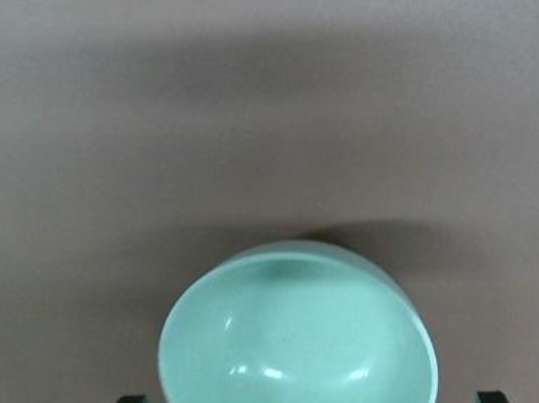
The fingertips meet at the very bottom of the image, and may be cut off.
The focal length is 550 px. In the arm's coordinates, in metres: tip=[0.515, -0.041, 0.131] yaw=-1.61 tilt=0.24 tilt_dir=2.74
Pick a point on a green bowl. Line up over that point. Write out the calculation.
Green bowl: at (298, 360)
Spot straight below the gripper: (344, 255)
Offset right in the picture ~ -0.029 m
Offset up in the picture ~ -0.079 m
Picture right, in the arm's axes = (cos(yaw), sin(yaw)) = (cos(-1.61), sin(-1.61)) = (-0.039, -0.999)
Picture up, in the arm's axes = (-sin(yaw), cos(yaw)) = (0.999, -0.039)
Move = offset right * picture right + offset up * picture up = -0.029 * (-0.039, -0.999) + (-0.079) * (0.999, -0.039) = (-0.078, 0.032) m
Target = tip + move = (0.515, -0.041) + (-0.078, 0.032) = (0.437, -0.009) m
Length of the move = sqrt((-0.078)**2 + 0.032**2) = 0.084 m
Lined up before moving (within 0.02 m)? 0.084 >= 0.02, so no
